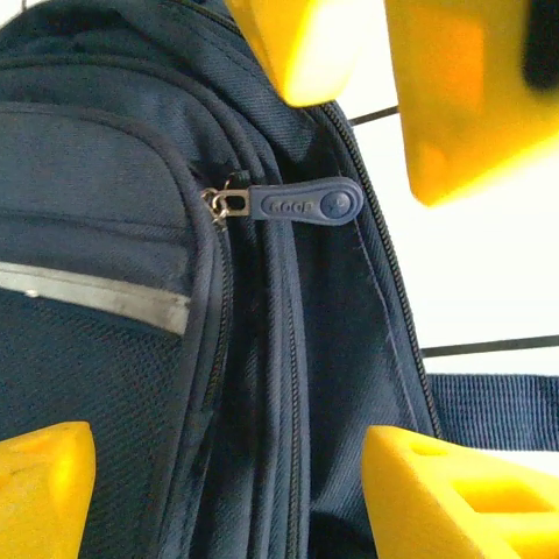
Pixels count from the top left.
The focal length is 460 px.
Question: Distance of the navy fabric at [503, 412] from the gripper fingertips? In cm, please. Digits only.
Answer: 10.7

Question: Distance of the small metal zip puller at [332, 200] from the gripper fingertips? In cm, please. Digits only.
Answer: 7.1

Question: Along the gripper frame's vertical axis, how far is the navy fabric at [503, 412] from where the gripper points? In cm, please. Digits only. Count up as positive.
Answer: -3.2

